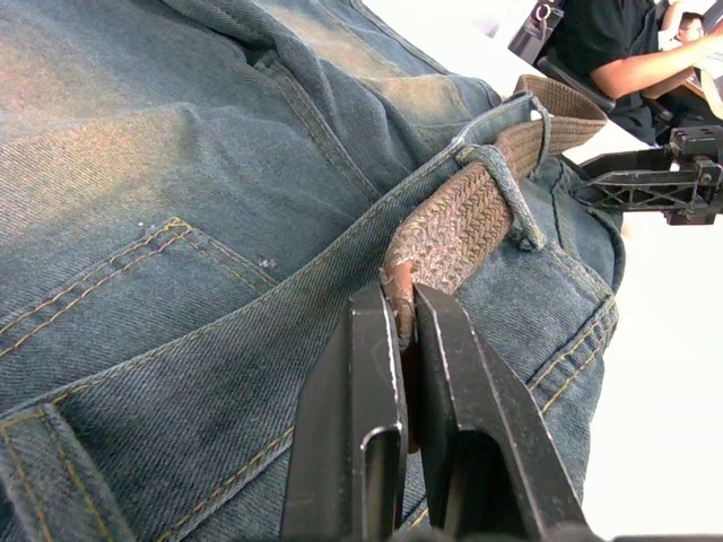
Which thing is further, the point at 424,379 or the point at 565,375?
the point at 565,375

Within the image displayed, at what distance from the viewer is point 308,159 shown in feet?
0.69

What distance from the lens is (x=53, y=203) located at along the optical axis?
5.61 inches

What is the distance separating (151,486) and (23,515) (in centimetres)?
2.3

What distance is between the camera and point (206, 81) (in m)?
0.22

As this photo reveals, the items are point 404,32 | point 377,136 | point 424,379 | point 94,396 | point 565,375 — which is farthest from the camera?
point 404,32

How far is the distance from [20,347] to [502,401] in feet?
0.38

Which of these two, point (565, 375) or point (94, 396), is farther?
point (565, 375)

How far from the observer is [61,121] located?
6.64 inches

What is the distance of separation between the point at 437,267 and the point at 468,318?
50 mm

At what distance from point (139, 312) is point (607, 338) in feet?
0.58

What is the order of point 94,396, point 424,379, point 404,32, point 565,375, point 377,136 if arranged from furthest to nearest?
1. point 404,32
2. point 377,136
3. point 565,375
4. point 94,396
5. point 424,379

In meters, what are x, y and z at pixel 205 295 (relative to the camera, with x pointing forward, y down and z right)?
(0.139, 0.008, -0.048)

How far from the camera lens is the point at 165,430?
0.356 ft

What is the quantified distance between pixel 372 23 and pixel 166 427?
395 mm

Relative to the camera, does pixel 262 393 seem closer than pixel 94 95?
Yes

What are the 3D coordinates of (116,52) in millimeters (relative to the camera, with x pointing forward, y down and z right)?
(207, -103, -114)

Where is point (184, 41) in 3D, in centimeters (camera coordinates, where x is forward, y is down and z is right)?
(23.2, -12.1, -9.2)

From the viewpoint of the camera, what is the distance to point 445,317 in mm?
78

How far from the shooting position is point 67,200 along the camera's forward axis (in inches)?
5.72

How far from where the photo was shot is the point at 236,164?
0.618 ft

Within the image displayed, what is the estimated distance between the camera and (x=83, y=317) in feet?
0.39

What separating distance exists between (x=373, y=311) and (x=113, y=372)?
3.01 inches
